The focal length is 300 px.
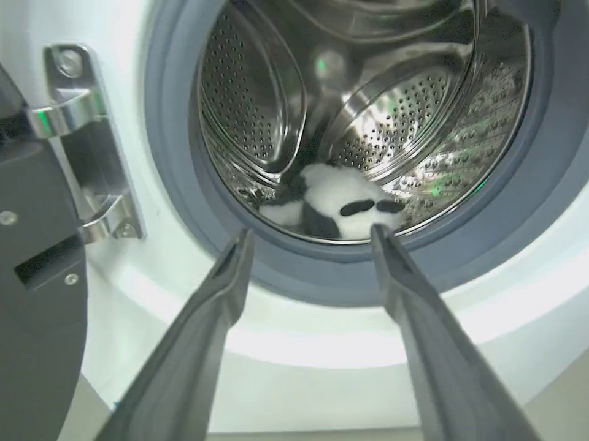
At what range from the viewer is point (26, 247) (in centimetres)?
16.5

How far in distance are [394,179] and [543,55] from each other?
1.329 feet

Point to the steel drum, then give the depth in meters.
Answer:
(263, 110), 0.556 meters

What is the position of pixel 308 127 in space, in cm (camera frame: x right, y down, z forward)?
(2.7, -18.0, 57.6)

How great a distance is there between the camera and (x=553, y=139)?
233 millimetres

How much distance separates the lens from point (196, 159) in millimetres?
220

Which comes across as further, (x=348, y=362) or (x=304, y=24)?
(x=304, y=24)

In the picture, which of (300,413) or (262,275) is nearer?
(262,275)

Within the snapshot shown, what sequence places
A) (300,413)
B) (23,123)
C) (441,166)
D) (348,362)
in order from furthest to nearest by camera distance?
(441,166), (300,413), (348,362), (23,123)

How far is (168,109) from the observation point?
192 mm

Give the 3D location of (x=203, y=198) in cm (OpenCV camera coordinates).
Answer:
(-7.0, -1.7, 23.2)

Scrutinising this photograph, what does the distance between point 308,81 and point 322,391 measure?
1.581ft

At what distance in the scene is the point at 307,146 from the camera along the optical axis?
0.60 m

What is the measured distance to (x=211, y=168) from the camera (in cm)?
27.1

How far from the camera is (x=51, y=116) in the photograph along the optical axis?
164 millimetres

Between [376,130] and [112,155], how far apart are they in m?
0.49

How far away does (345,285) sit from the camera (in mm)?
306

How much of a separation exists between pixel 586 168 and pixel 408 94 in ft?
1.25
